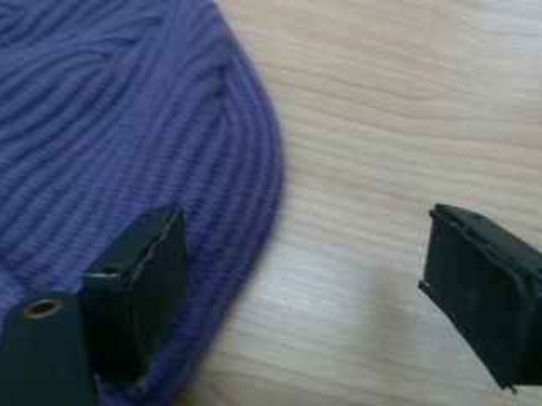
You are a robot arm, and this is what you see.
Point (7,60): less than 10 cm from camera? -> No
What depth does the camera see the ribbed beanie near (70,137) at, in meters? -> The depth is 0.132 m.
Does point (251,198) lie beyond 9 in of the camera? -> No
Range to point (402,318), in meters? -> I'd estimate 0.118 m.
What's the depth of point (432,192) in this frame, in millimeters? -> Approximately 137 mm.
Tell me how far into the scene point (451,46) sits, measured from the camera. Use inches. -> Close to 6.6 in.
